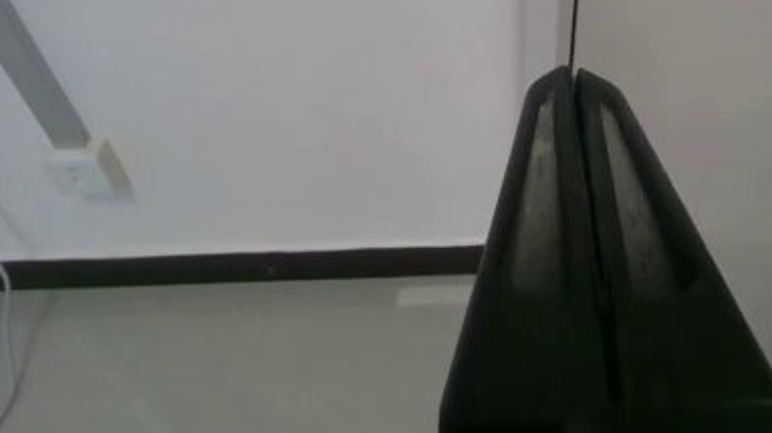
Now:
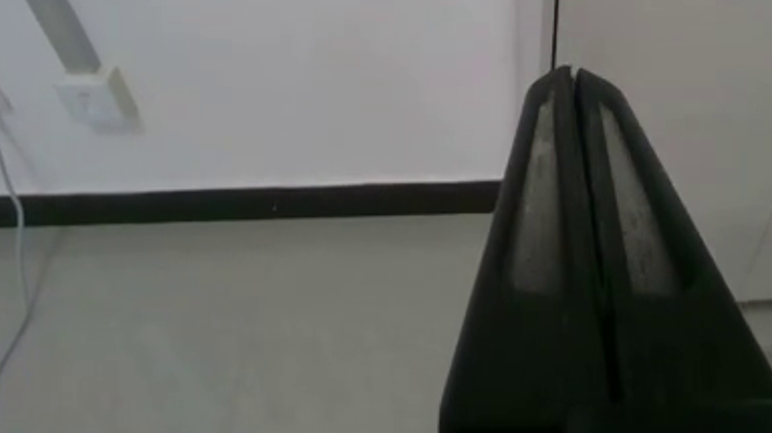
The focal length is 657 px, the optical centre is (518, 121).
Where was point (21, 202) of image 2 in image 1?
[5, 268]
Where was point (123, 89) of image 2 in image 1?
[114, 162]
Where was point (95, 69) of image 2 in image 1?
[84, 144]
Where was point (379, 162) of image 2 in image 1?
[377, 228]
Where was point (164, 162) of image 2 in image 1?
[155, 229]
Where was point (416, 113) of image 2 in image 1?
[414, 183]
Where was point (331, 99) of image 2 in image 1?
[327, 170]
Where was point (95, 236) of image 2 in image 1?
[86, 301]
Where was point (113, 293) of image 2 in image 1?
[104, 364]
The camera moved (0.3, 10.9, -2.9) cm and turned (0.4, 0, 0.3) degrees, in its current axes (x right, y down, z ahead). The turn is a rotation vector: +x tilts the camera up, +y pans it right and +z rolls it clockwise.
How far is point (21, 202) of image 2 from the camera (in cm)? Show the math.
Match in image 1: (5, 268)
Lens distortion: small
Corrected for the turn = (5, 268) rotated by (-0.4, 0, -0.3) degrees = (5, 276)
Shift in y = 276 − 202 = 74 px
Pixels from centre = 276 − 121 = 155 px
Depth = (focal length × move down − pixels from centre × move ahead) ÷ shift = (657 × 10.9 − 155 × (-2.9)) ÷ 74 = (7161.3 − (-449.5)) ÷ 74 = 7610.8 ÷ 74 = 102.8 cm
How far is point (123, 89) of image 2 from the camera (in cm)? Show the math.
Match in image 1: (114, 162)
Lens distortion: small
Corrected for the turn = (114, 162) rotated by (-0.4, 0, -0.3) degrees = (114, 169)
Shift in y = 169 − 89 = 80 px
Pixels from centre = 169 − 121 = 48 px
Depth = (focal length × move down − pixels from centre × move ahead) ÷ shift = (657 × 10.9 − 48 × (-2.9)) ÷ 80 = (7161.3 − (-139.2)) ÷ 80 = 7300.5 ÷ 80 = 91.3 cm
